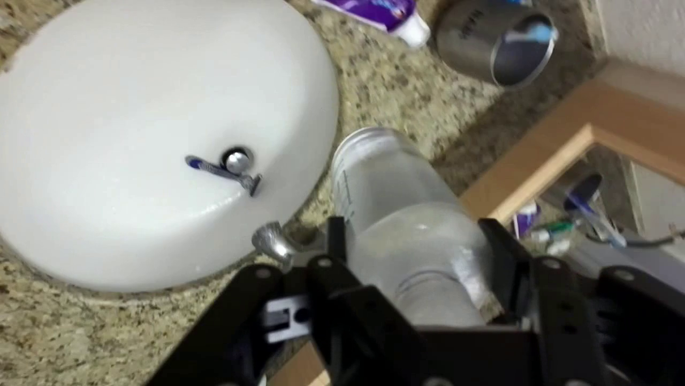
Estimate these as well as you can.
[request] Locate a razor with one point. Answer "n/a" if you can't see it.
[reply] (214, 170)
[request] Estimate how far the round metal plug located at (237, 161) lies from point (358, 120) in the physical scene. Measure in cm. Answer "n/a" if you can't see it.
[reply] ~15.2 centimetres.
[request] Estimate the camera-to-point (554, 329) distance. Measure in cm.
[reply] ~8.7 centimetres.
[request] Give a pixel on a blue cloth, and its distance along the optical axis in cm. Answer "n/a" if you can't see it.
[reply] n/a
